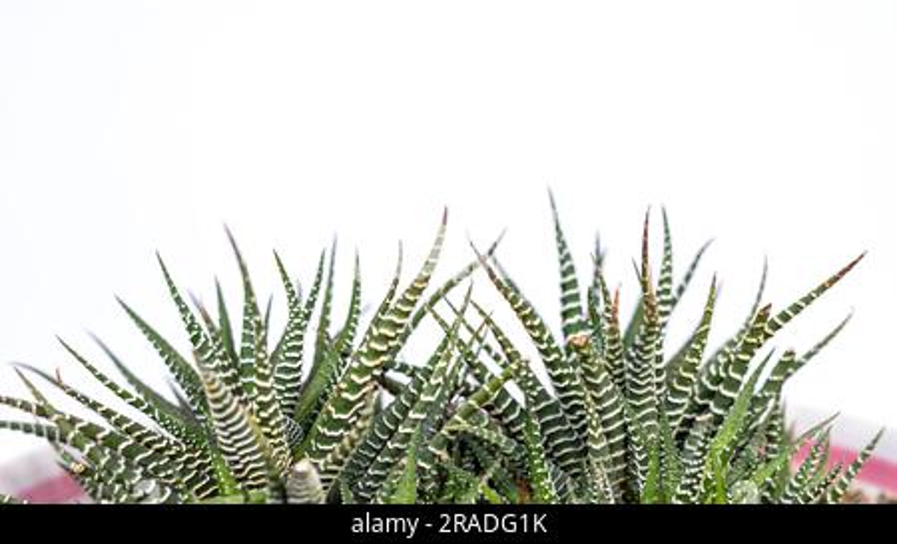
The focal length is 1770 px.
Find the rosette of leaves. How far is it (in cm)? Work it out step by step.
Position in the image: (640, 399)
Edges: (481, 371), (880, 435)
Span in pixels = sqrt((880 - 481)**2 + (435 - 371)**2) = 404 px
True span ~ 9.5 cm
Depth = focal length * true span / span in pixels = 1770 * 9.5 / 404 = 41.6 cm
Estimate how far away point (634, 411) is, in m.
0.42
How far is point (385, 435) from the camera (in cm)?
39.8
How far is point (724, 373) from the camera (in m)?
0.42
